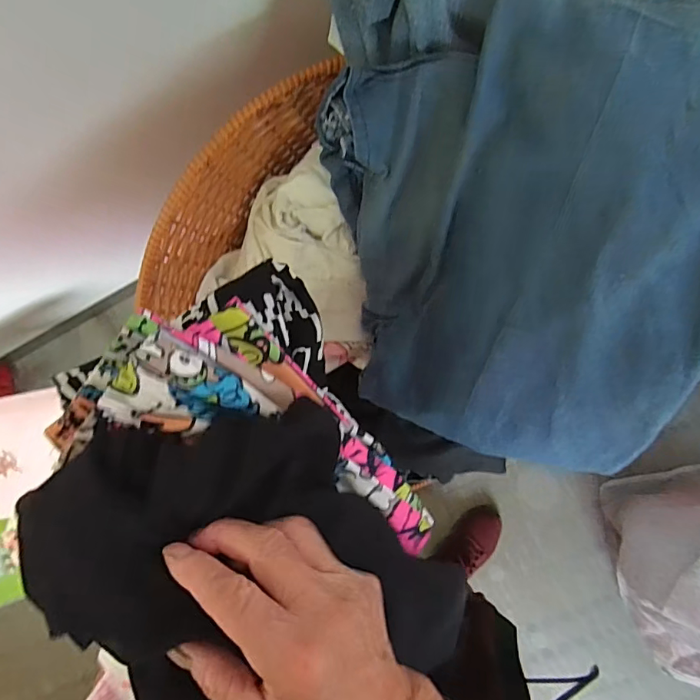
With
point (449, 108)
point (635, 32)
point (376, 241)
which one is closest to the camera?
point (635, 32)

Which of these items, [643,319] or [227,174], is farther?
[227,174]

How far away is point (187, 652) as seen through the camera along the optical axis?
0.737 ft

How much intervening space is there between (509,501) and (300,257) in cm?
77.5

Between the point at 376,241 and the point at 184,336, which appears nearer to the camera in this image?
the point at 184,336

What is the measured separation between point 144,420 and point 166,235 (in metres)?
0.208

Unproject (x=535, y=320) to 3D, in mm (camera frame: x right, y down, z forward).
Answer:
(131, -21, 342)

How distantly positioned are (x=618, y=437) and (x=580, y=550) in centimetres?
79.1

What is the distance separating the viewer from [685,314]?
12.11 inches

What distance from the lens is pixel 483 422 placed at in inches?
15.34

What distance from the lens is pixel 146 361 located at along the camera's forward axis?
246 mm

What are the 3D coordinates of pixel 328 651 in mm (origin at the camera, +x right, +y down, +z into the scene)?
(-9, 123, 201)

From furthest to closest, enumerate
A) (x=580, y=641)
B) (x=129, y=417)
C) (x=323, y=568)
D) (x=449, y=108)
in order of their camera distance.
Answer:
1. (x=580, y=641)
2. (x=449, y=108)
3. (x=129, y=417)
4. (x=323, y=568)

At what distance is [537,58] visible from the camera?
1.039 feet

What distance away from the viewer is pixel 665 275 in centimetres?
30.8

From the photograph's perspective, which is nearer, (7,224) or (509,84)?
(509,84)

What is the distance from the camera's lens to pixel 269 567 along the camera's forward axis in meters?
0.215

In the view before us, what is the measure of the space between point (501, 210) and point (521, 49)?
0.337 ft

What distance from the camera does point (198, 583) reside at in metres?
0.210

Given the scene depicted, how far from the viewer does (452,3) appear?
332 mm

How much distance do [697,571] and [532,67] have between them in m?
0.687

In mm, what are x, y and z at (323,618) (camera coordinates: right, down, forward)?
(-11, 112, 205)

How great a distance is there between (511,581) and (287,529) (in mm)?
952
